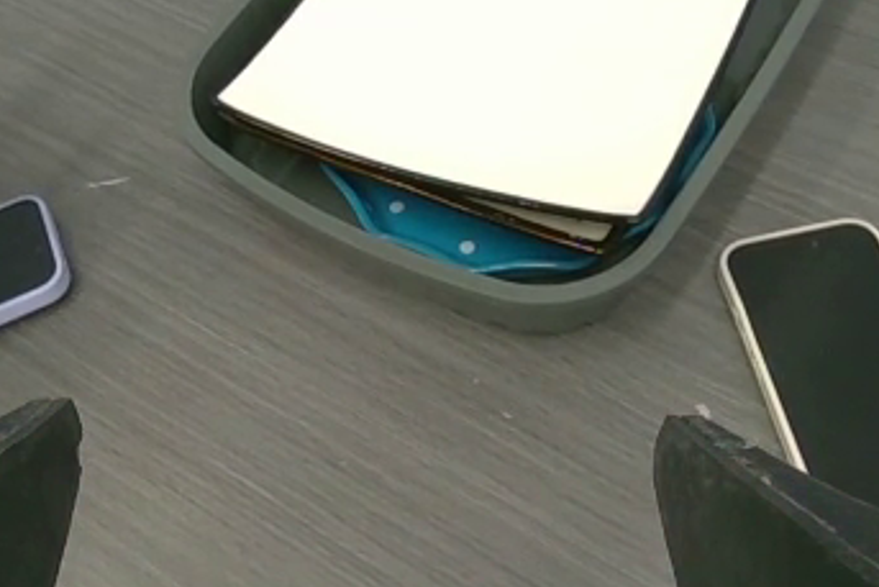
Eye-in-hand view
Whether the phone located at (870, 411) is to the gripper's right.
=> Yes.
From the fingertips, how far forward (along the gripper axis) is the phone located at (870, 411) (centimeters)?
=> 15.4 cm.
